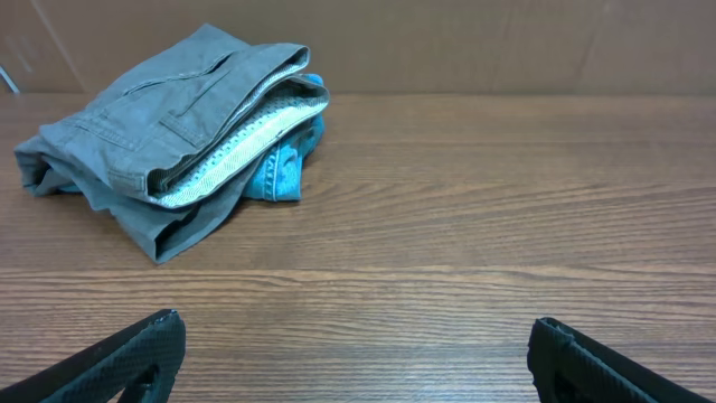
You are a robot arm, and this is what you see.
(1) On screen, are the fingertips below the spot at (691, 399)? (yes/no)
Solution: no
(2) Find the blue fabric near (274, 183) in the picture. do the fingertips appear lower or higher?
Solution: lower
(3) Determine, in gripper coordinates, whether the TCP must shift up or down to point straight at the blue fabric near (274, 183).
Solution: down
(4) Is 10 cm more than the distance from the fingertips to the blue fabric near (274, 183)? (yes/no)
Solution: no
